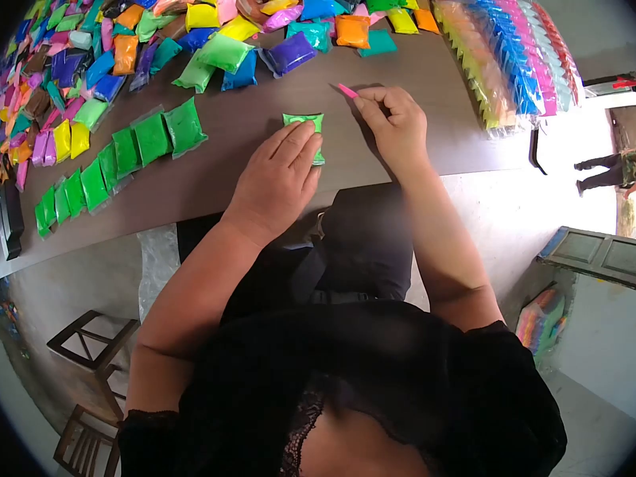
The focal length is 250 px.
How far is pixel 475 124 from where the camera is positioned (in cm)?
33.4

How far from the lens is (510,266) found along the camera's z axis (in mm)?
1184

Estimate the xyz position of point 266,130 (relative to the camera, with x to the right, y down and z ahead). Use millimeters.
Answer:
(-67, -138, 287)

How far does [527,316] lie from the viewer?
120.7 centimetres

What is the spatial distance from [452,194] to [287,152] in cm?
107.0

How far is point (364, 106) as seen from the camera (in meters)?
0.267

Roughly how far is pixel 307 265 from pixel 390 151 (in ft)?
0.583

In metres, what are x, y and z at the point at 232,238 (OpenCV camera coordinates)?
(-0.094, 0.001, 0.257)

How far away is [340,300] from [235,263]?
13.9 cm

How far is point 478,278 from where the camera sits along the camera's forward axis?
0.274 m

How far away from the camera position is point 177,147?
26.0 cm

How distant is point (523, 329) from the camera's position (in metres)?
1.260

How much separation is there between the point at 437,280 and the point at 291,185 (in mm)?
225

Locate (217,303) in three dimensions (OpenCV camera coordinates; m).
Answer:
(-0.113, 0.073, 0.252)

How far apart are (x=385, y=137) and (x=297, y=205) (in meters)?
0.131

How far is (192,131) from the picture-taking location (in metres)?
0.256

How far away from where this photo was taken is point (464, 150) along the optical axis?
1.120 feet
